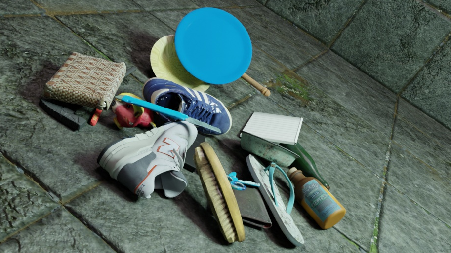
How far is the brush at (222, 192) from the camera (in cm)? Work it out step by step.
Edge pixels: (200, 143), (239, 241)
Actual span across the view ≈ 19.0 cm
Span in pixels = √((239 - 200)² + (241 - 143)²) = 105 px
Focal length ≈ 450 px
Distance = focal length · actual span / span in pixels = 450 · 19.0 / 105 = 81.4 cm
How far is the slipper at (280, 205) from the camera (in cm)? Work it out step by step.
Edge pixels: (249, 154), (300, 245)
Actual span across the view ≈ 22.3 cm
Span in pixels = √((300 - 249)² + (245 - 154)²) = 104 px
Distance = focal length · actual span / span in pixels = 450 · 22.3 / 104 = 96.5 cm
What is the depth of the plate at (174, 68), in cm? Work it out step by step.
Edge pixels: (163, 36), (203, 92)
Actual span across the view ≈ 18.7 cm
Span in pixels = √((203 - 163)² + (92 - 36)²) = 69 px
Distance = focal length · actual span / span in pixels = 450 · 18.7 / 69 = 122.0 cm
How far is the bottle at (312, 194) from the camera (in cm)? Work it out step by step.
Edge pixels: (289, 169), (337, 222)
Actual span across the view ≈ 16.6 cm
Span in pixels = √((337 - 289)² + (222 - 169)²) = 72 px
Distance = focal length · actual span / span in pixels = 450 · 16.6 / 72 = 103.8 cm
